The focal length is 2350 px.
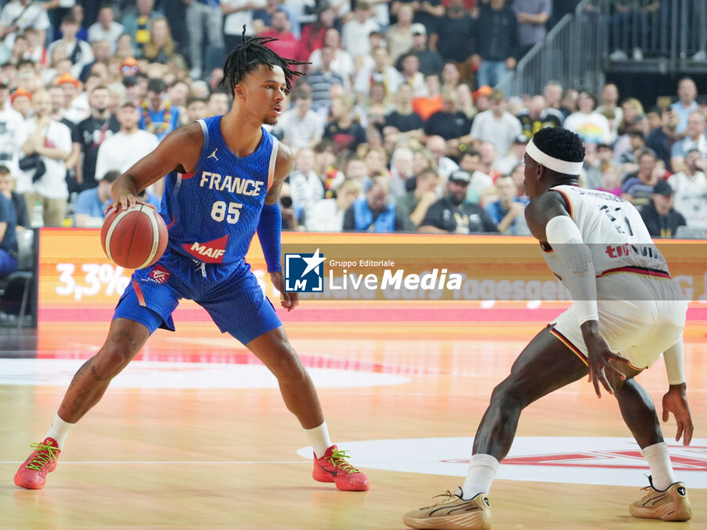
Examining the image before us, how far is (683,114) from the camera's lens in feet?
118

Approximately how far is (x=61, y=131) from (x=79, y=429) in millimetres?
15821

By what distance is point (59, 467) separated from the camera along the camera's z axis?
463 inches

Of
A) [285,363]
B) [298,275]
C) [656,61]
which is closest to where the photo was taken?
[285,363]

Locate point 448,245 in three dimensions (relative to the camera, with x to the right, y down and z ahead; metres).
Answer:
(1.17, -0.24, 28.72)

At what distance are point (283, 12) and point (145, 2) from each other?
2.06 m

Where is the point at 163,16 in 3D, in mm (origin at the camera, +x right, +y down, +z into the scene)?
(-2855, -3725, 35222)

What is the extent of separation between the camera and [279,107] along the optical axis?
11.0 meters

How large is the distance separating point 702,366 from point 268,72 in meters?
12.2

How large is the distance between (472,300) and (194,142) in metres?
18.9

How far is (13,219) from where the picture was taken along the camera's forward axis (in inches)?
1082

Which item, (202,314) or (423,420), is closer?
(423,420)

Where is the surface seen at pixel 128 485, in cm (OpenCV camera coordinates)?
(-105, 102, 1092)

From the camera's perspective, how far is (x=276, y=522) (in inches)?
371

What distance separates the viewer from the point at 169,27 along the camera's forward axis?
116 feet

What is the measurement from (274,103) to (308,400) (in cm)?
148

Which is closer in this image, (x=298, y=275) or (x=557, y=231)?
(x=557, y=231)

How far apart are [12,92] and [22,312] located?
14.1 ft

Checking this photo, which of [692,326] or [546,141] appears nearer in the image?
[546,141]

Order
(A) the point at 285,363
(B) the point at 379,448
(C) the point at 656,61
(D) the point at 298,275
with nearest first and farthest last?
1. (A) the point at 285,363
2. (B) the point at 379,448
3. (D) the point at 298,275
4. (C) the point at 656,61

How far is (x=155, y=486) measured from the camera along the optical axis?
429 inches

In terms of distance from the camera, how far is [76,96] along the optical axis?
30.9 meters

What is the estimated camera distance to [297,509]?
10040mm
